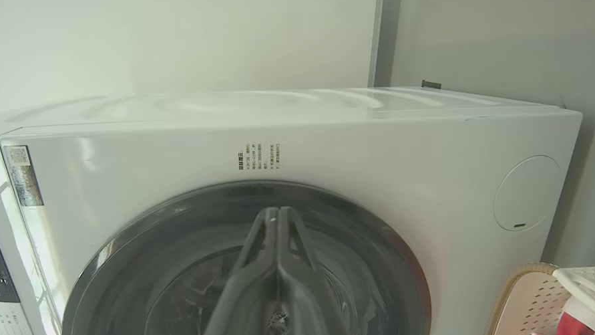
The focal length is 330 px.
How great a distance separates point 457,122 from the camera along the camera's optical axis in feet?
1.331

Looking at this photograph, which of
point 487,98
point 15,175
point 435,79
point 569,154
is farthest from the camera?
point 435,79

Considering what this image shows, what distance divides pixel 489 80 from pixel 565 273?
0.421 meters

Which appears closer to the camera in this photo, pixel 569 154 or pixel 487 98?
pixel 569 154

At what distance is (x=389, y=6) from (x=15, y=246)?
101.7 centimetres

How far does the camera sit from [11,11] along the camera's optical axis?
2.608ft

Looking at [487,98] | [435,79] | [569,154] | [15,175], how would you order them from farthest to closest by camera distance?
[435,79] > [487,98] > [569,154] > [15,175]

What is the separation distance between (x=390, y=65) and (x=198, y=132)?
82.1cm

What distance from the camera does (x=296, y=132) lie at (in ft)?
1.246

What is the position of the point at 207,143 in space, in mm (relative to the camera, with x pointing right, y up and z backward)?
(-99, 26, -368)

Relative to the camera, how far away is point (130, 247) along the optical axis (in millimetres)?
362

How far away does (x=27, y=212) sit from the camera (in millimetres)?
353

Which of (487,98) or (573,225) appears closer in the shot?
(573,225)

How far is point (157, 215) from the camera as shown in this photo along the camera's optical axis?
36.0cm

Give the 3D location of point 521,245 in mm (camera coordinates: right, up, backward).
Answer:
(327, -113, -468)

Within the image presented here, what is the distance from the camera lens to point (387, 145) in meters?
0.400

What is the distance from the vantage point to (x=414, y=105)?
50.2cm

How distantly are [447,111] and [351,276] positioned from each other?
0.250 metres

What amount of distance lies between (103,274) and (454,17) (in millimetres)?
832

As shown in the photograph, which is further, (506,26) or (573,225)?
(506,26)

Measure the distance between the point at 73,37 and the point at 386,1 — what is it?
830mm

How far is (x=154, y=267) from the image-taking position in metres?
0.389

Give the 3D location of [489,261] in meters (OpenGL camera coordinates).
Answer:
(0.282, -0.137, -0.468)
